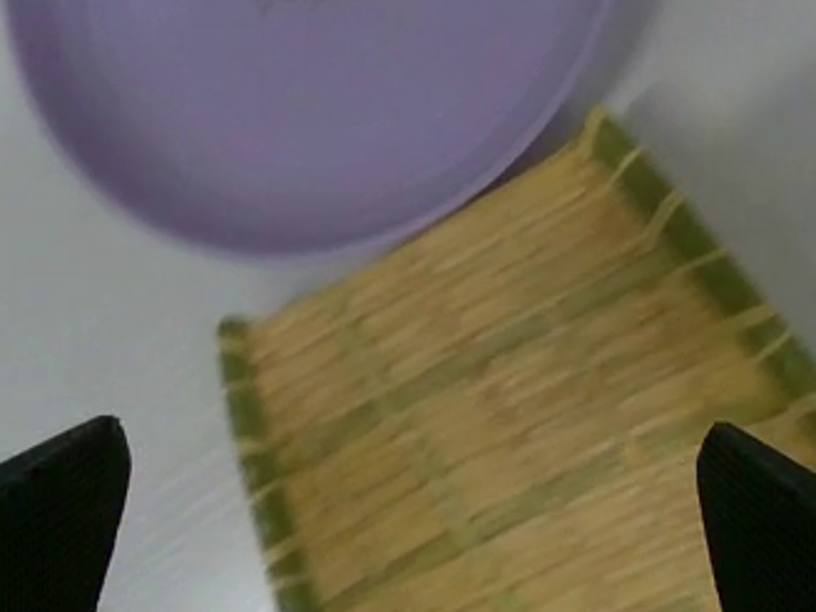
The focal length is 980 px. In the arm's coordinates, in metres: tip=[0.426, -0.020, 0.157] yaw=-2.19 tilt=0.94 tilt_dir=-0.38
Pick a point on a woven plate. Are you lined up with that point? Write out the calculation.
Woven plate: pixel (471, 424)
Going straight down, the gripper lands at: (571, 403)
Gap right in the picture ≈ -0.028 m
Gap up in the picture ≈ -0.007 m
Picture right, in the arm's axes = (cos(yaw), sin(yaw)) = (cos(-2.19), sin(-2.19)) = (-0.580, -0.814)
Picture up, in the arm's axes = (-sin(yaw), cos(yaw)) = (0.814, -0.580)
Move = gap right × picture right + gap up × picture up = -0.028 × (-0.580, -0.814) + (-0.007) × (0.814, -0.580) = (0.011, 0.027) m
Target = tip + move = (0.426, -0.020) + (0.011, 0.027) = (0.437, 0.007) m
Length of the move = √(0.011² + 0.027²) = 0.029 m
Lined up (within 0.02 m)? 0.029 ≥ 0.02, so no
